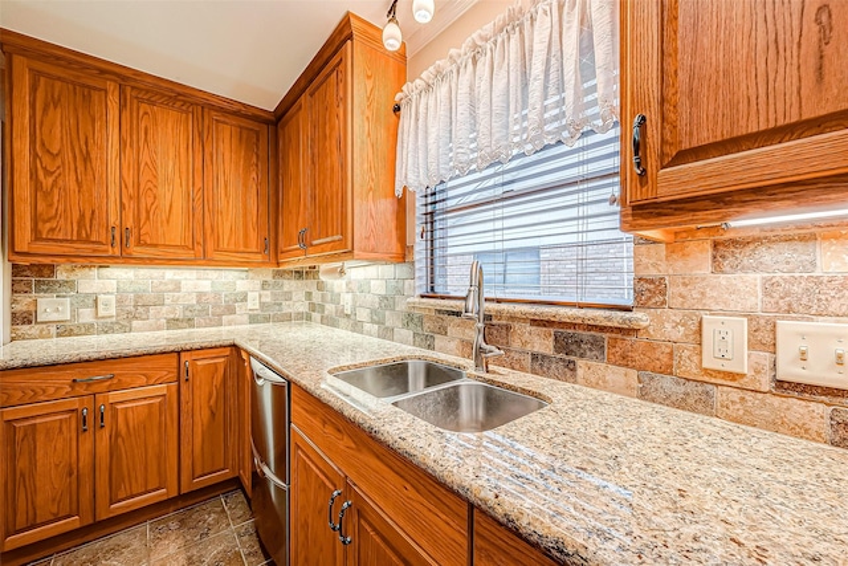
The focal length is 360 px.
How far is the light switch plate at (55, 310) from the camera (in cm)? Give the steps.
Edge pixels: (36, 310), (70, 310)
True size ≈ 18.6 cm
Apparent size = 70 − 36 = 34 px
Distance from the camera = focal length × true size ÷ apparent size = 360 × 18.6 ÷ 34 = 196.9 cm
